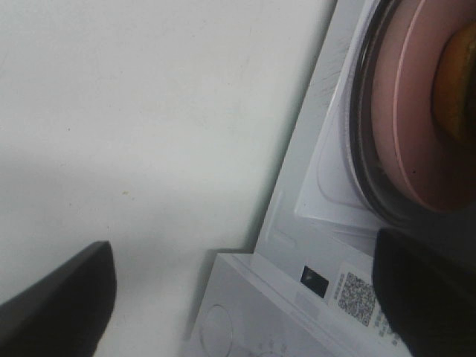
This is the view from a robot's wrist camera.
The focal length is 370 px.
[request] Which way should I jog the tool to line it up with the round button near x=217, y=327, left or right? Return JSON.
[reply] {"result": "left"}
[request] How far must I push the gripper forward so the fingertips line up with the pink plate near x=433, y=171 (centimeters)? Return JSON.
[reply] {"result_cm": 19.4}
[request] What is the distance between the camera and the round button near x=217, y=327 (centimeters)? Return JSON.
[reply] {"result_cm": 26.6}
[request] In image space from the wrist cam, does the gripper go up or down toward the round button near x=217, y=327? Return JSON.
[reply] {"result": "down"}
